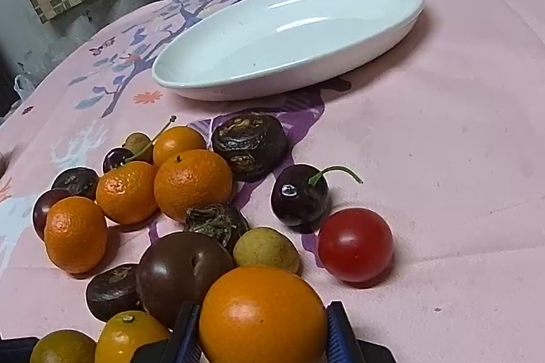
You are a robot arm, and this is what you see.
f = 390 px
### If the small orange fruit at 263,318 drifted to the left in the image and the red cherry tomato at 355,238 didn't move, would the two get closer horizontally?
no

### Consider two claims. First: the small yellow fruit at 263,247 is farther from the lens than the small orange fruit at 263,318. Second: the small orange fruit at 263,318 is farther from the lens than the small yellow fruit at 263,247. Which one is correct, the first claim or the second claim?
the first claim

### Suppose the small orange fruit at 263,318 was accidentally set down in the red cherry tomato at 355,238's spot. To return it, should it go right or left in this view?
left

